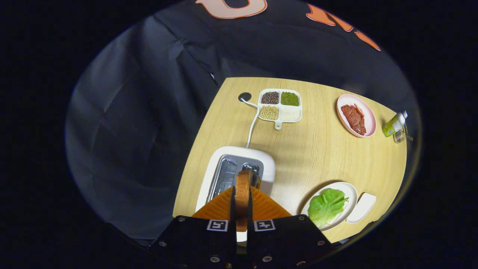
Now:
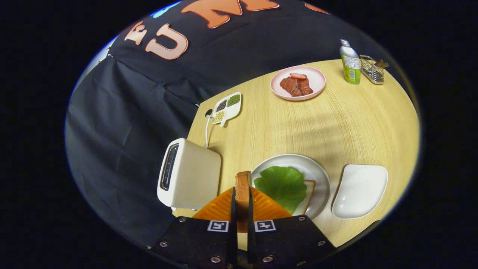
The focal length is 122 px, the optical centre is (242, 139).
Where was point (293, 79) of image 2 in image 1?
[357, 112]
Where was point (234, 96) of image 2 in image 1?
[289, 93]
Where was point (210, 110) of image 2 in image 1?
[247, 94]
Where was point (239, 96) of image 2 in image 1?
[297, 97]
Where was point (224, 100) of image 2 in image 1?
[273, 92]
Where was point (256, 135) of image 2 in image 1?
[317, 154]
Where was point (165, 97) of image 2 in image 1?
[179, 57]
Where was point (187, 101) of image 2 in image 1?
[204, 69]
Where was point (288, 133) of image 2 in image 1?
[342, 162]
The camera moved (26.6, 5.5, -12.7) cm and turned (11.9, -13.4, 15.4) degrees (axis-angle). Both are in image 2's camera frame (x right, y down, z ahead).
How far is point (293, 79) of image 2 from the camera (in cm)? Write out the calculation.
Match in image 1: (357, 112)
Lens distortion: too large to triangulate
Estimated depth ≈ 34.6 cm
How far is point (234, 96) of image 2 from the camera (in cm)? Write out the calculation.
Match in image 1: (289, 93)
Lens distortion: too large to triangulate
Estimated depth ≈ 53.6 cm
